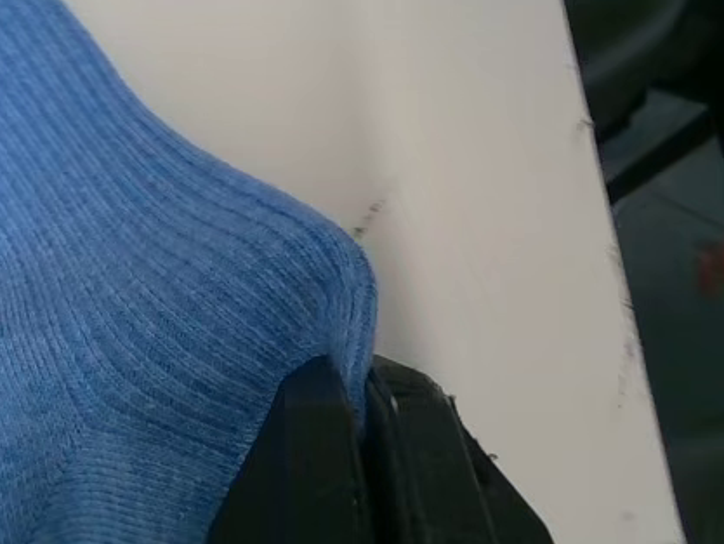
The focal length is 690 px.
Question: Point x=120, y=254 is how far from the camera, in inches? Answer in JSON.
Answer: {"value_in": 3.8}

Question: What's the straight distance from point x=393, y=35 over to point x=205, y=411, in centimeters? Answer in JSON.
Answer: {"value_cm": 7.4}

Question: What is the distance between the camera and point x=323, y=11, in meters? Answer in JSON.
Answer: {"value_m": 0.123}

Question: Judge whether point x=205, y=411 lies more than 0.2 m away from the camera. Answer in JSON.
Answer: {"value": false}

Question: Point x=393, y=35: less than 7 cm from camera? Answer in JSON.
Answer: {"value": false}

